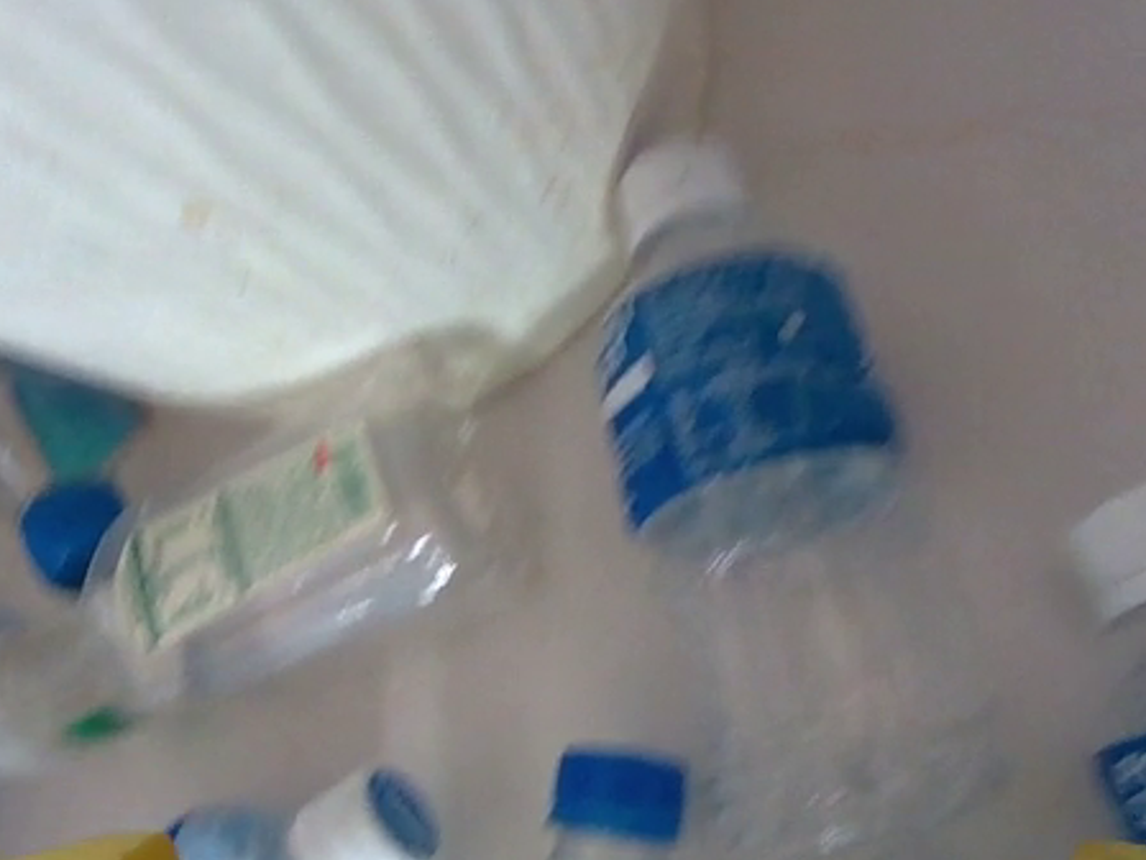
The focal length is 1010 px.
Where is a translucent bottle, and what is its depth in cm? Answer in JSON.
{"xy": [753, 426], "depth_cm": 20.1}
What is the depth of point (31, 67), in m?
0.133
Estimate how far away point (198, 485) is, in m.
0.251
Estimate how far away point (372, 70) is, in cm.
16.8
